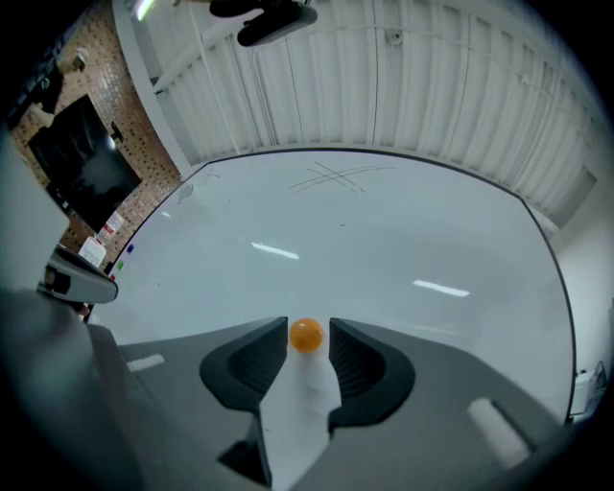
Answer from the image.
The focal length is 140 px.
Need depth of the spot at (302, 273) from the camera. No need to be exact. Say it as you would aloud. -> Fifteen centimetres
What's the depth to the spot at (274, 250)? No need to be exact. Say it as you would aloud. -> Eighteen centimetres
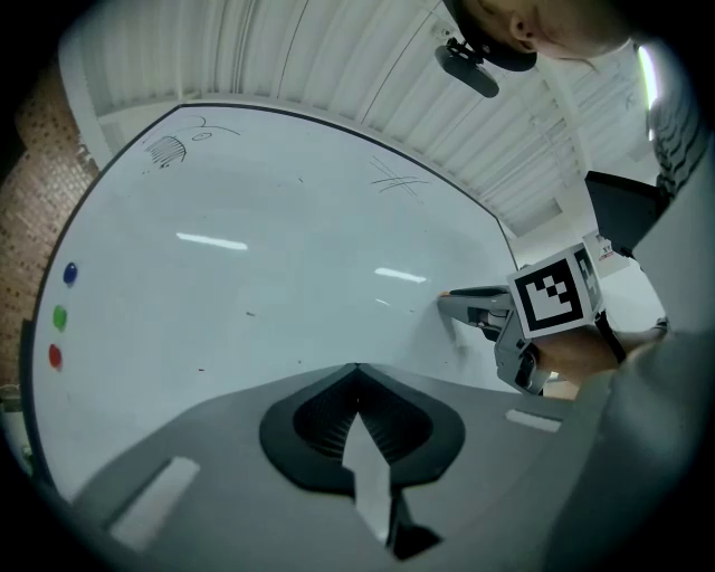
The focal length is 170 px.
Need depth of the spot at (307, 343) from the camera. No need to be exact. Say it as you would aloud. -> Sixteen centimetres
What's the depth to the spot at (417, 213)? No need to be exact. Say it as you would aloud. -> Thirty-two centimetres
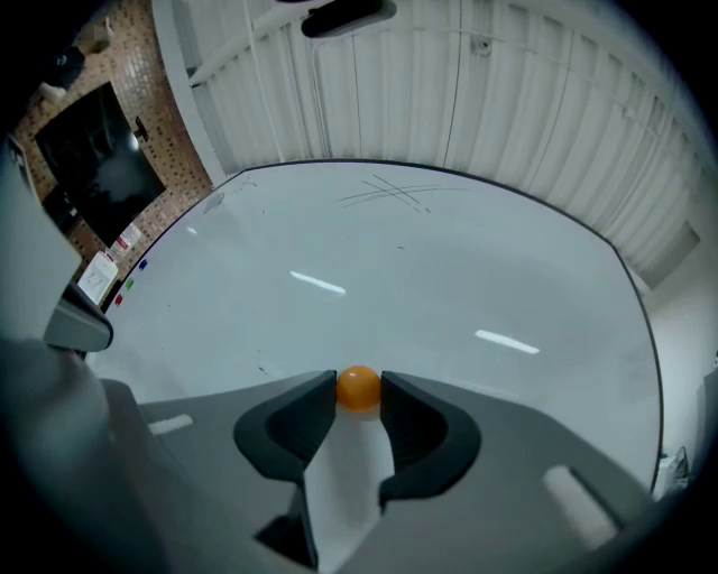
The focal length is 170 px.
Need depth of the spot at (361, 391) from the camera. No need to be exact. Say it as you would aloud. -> Ten centimetres
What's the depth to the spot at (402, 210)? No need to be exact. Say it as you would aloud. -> Twenty-two centimetres
